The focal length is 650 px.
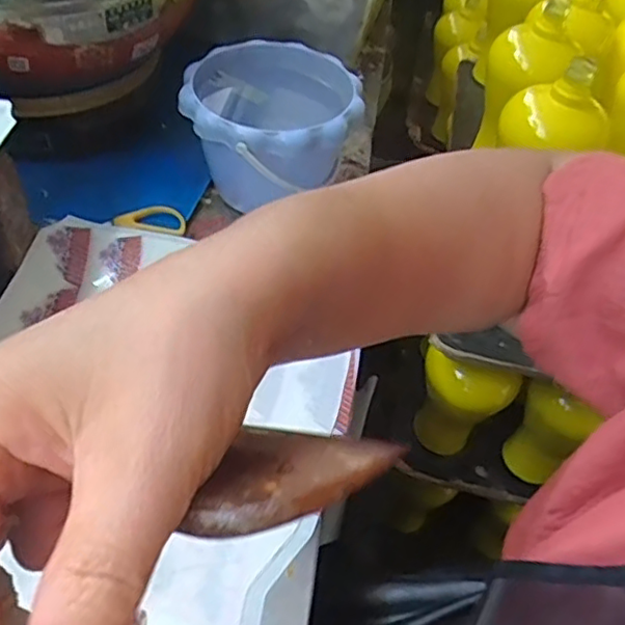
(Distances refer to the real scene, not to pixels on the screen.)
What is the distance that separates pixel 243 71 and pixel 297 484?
1.744 feet

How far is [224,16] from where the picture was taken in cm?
78.3

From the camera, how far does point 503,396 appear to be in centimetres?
70.2

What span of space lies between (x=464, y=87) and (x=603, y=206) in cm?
80.7

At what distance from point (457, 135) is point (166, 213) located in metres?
0.520

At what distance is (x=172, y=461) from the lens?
159mm

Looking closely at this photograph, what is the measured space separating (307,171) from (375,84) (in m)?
0.340

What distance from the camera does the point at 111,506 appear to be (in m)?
0.154

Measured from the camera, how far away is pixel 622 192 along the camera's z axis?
28.0 centimetres

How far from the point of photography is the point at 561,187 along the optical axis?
302 millimetres

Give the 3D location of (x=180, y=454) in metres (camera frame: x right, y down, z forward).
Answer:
(-0.032, 0.035, 0.160)

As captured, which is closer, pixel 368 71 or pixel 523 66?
pixel 523 66

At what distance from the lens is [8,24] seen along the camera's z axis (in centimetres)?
47.9

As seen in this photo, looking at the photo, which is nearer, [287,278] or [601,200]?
[287,278]

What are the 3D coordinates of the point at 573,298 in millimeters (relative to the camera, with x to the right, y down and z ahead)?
(114, -6, 285)

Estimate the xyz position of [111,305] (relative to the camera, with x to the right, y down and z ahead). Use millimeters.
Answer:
(-54, -2, 174)

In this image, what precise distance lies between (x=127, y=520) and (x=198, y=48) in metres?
0.668

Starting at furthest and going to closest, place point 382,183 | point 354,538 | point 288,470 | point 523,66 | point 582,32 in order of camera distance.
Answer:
1. point 354,538
2. point 582,32
3. point 523,66
4. point 382,183
5. point 288,470

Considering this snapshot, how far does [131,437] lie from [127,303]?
3.6 cm

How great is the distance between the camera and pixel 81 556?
15.0 cm

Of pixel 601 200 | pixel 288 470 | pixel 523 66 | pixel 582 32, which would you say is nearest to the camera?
pixel 288 470

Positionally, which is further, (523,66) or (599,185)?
(523,66)

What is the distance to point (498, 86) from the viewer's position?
0.750 metres
